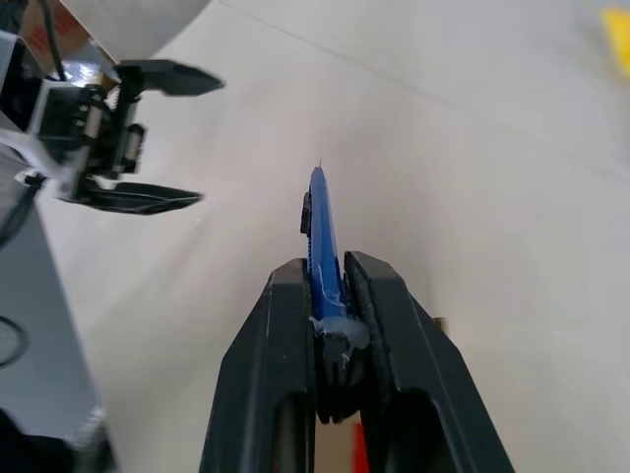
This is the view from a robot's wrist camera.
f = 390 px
<question>Does the spot at pixel (438,339) appear deeper in the image than the spot at pixel (74,149)?
[A] Yes
[B] No</question>
<answer>[B] No</answer>
<question>Tell me the distance from the viewpoint to the spot at pixel (314,38).
[A] 28.3cm
[B] 46.0cm</question>
<answer>[B] 46.0cm</answer>
<question>depth of the spot at pixel (443,341)
[A] 3.1cm
[B] 6.5cm</question>
<answer>[B] 6.5cm</answer>
<question>Distance from camera to the spot at pixel (57,134) minus distance to the spot at pixel (455,351): what is it?
[A] 24.9cm
[B] 10.0cm
[C] 15.8cm
[D] 39.1cm</question>
<answer>[C] 15.8cm</answer>
<question>Tell me the distance from the camera to the spot at pixel (230,350).
[A] 12.8cm
[B] 6.3cm
[C] 25.7cm</question>
<answer>[B] 6.3cm</answer>
